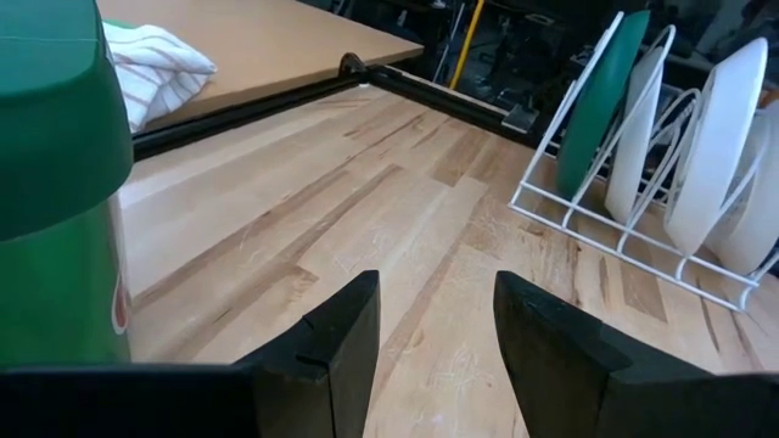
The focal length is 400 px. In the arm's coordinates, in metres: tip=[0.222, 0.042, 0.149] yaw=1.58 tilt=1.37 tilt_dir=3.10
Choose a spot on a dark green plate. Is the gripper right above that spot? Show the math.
Dark green plate: at (604, 104)
Where the gripper would land: below the picture
Offset right in the picture ≈ 0.233 m
Offset up in the picture ≈ 0.366 m
Picture right, in the arm's axes = (cos(yaw), sin(yaw)) = (cos(1.58), sin(1.58)) = (-0.009, 1.000)
Picture up, in the arm's axes = (-sin(yaw), cos(yaw)) = (-1.000, -0.009)
Move = offset right · picture right + offset up · picture up = 0.233 · (-0.009, 1.000) + 0.366 · (-1.000, -0.009) = (-0.368, 0.230) m
Goal = tip + move = (0.222, 0.042) + (-0.368, 0.230) = (-0.146, 0.272) m
Distance to move = √((-0.368)² + 0.230²) = 0.434 m
Lined up (within 0.02 m)? 0.434 ≥ 0.02, so no
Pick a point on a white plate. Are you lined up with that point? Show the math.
White plate: at (718, 139)
Where the gripper would land: below the picture
Offset right in the picture ≈ 0.296 m
Offset up in the picture ≈ 0.267 m
Picture right, in the arm's axes = (cos(yaw), sin(yaw)) = (cos(1.58), sin(1.58)) = (-0.009, 1.000)
Picture up, in the arm's axes = (-sin(yaw), cos(yaw)) = (-1.000, -0.009)
Move = offset right · picture right + offset up · picture up = 0.296 · (-0.009, 1.000) + 0.267 · (-1.000, -0.009) = (-0.270, 0.294) m
Goal = tip + move = (0.222, 0.042) + (-0.270, 0.294) = (-0.048, 0.336) m
Distance to move = √((-0.270)² + 0.294²) = 0.399 m
Lined up (within 0.02 m)? 0.399 ≥ 0.02, so no
